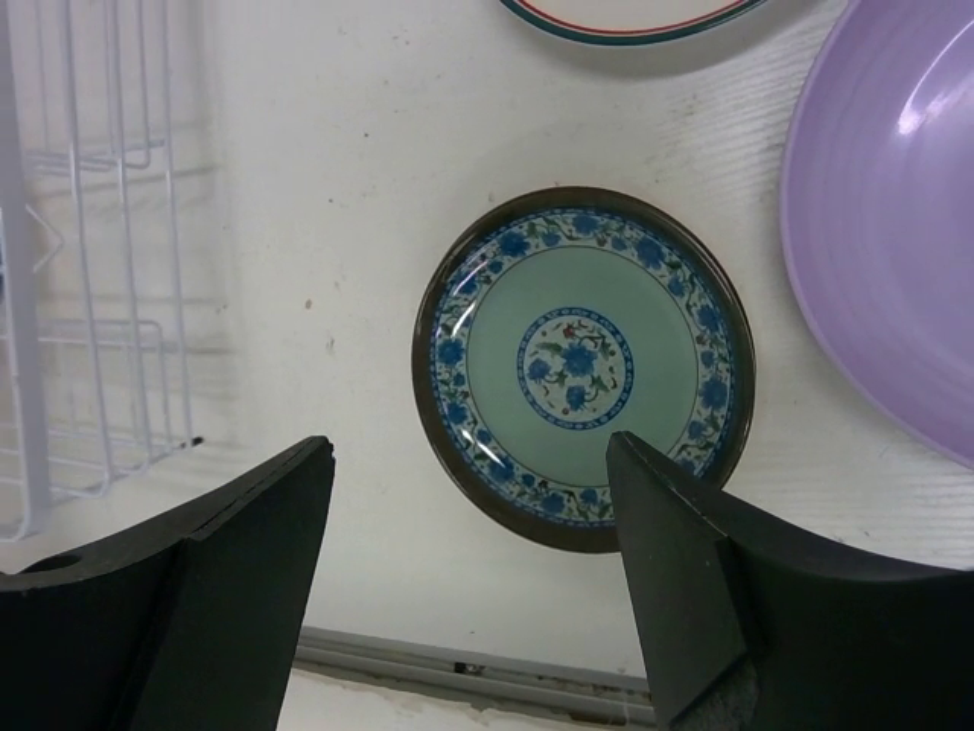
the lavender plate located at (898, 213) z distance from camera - 21.0 cm.
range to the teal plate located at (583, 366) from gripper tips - 12.0 cm.
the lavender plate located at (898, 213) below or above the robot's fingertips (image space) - Above.
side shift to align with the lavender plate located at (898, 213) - Right 15.0 cm.
